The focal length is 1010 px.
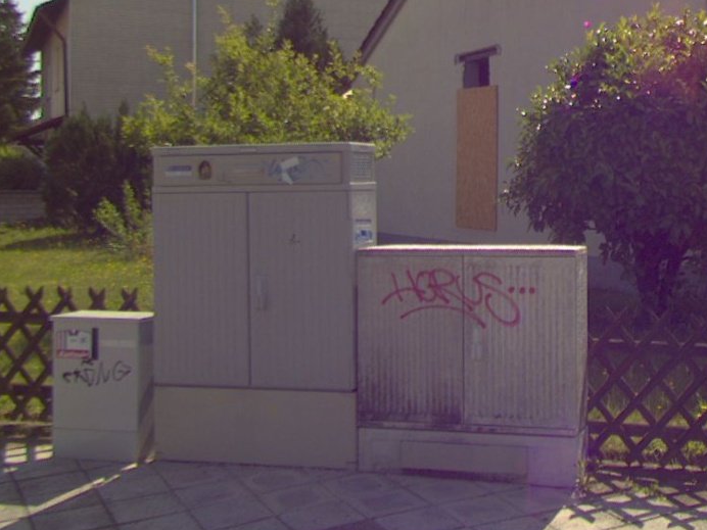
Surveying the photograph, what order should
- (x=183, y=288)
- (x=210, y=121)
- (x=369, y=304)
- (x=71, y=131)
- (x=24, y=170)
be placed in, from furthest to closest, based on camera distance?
(x=24, y=170) → (x=71, y=131) → (x=210, y=121) → (x=183, y=288) → (x=369, y=304)

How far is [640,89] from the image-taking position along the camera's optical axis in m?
7.53

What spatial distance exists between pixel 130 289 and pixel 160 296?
58 cm

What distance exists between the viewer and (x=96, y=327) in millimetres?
5706

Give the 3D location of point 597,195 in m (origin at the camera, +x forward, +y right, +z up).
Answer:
(7.68, 1.88, 0.51)

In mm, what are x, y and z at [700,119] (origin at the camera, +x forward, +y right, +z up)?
(7370, 2627, 1049)

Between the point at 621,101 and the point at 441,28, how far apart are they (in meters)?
8.92

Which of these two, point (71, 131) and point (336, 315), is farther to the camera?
point (71, 131)

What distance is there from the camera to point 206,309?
5475 mm

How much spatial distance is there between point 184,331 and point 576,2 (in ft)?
28.6

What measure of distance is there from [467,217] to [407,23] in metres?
3.85

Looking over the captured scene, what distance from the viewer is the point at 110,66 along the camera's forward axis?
30192mm

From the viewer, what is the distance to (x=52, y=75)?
34910 mm

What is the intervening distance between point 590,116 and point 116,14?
24520mm

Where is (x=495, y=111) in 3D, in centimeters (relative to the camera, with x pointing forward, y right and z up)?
(1458, 206, 213)

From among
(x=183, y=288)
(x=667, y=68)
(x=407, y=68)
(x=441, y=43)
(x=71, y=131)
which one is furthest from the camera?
(x=71, y=131)

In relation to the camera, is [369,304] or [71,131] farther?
[71,131]

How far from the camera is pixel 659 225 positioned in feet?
24.1

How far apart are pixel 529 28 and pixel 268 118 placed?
4.76 meters

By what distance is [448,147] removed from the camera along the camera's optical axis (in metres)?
16.1

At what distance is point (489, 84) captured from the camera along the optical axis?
48.3 ft

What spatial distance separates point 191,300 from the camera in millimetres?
5506

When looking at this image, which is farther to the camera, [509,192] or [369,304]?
[509,192]
